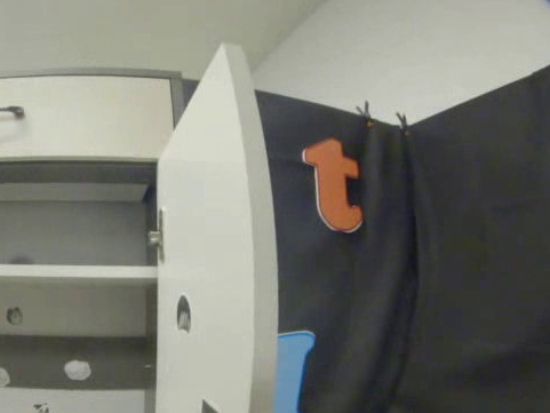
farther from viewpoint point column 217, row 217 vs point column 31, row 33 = Point column 31, row 33.
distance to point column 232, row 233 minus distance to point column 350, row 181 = -32.2in.
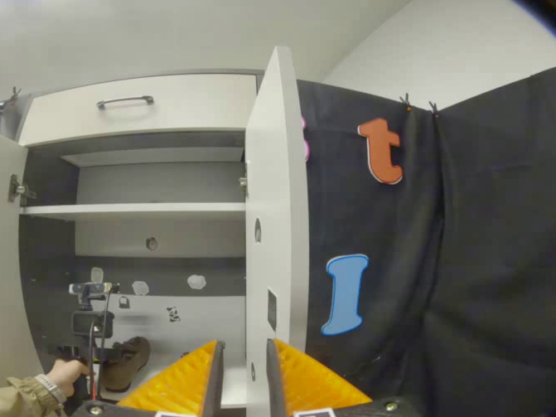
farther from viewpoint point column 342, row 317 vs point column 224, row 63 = Point column 224, row 63.
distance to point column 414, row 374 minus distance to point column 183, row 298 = 7.7in.
